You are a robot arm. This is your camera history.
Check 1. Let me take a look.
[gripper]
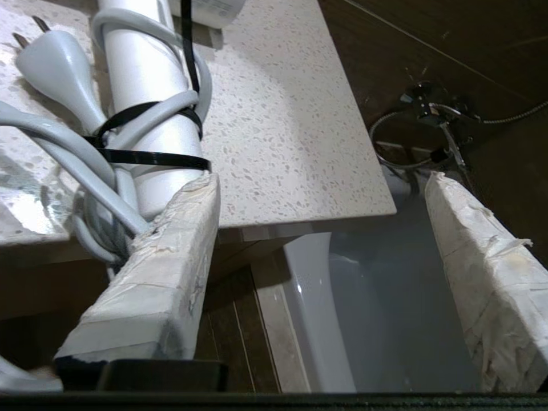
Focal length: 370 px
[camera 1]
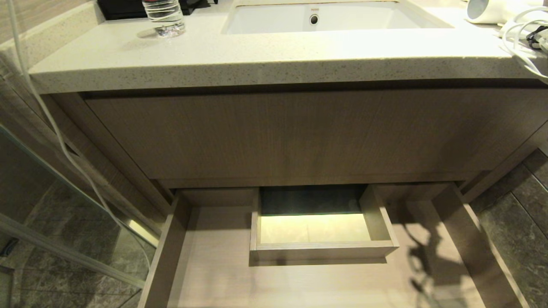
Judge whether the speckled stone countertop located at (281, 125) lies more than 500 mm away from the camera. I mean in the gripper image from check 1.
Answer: no
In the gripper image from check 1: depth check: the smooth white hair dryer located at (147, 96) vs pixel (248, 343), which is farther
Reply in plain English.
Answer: In terms of distance to the camera, between the smooth white hair dryer located at (147, 96) and pixel (248, 343) the larger belongs to pixel (248, 343).
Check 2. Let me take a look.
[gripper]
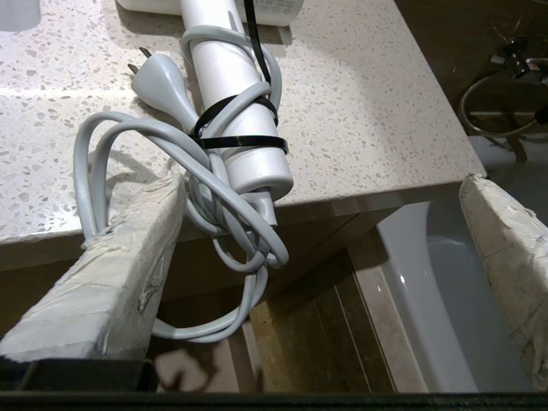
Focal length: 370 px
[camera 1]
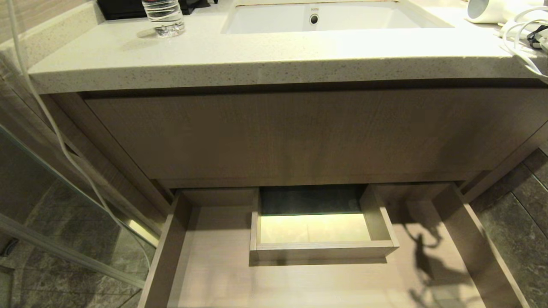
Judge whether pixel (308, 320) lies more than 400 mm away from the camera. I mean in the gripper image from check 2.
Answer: yes
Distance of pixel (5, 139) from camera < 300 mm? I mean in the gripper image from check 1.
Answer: yes
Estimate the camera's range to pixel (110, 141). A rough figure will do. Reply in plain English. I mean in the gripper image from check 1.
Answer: Measured from the camera, pixel (110, 141) is 164 mm away.
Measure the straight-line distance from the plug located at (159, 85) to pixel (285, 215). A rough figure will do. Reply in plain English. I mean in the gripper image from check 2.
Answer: The real-world distance between the plug located at (159, 85) and pixel (285, 215) is approximately 116 mm.
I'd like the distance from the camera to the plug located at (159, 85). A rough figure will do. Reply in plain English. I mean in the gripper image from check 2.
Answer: The plug located at (159, 85) has a depth from the camera of 218 mm.
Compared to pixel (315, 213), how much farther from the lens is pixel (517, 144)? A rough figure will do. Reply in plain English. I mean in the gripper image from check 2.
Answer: The camera's distance to pixel (517, 144) is greater than its distance to pixel (315, 213) by 557 mm.
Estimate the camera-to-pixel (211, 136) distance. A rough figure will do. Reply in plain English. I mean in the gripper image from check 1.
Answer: Pixel (211, 136) sits 251 mm from the camera.
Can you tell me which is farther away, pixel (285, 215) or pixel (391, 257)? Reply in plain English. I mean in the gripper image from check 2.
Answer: Between pixel (285, 215) and pixel (391, 257), the one lying at greater depth is pixel (391, 257).
